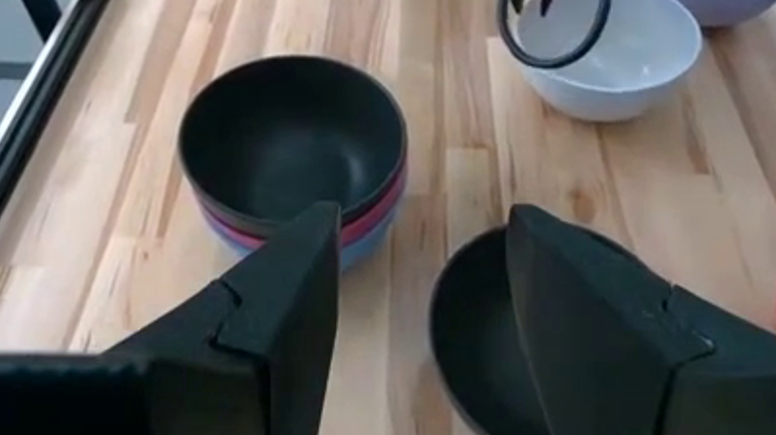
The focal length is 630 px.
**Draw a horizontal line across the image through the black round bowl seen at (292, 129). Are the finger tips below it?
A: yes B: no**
A

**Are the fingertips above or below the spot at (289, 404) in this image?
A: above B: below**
A

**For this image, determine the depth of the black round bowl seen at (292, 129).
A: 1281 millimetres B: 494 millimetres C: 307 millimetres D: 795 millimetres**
B

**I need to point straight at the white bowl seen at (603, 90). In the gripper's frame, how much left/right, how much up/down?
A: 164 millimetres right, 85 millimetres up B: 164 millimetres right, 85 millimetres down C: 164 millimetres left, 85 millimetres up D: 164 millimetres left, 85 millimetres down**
B

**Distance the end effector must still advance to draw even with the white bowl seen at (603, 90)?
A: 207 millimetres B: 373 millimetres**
B

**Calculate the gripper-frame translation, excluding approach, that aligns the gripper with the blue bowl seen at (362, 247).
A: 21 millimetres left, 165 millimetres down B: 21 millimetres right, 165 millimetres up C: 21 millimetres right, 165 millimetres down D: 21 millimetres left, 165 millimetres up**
A

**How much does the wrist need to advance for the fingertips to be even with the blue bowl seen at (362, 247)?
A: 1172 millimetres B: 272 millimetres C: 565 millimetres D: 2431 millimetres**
B

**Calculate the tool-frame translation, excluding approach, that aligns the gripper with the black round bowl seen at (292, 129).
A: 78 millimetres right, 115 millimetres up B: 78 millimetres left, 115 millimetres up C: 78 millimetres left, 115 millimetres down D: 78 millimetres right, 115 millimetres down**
C

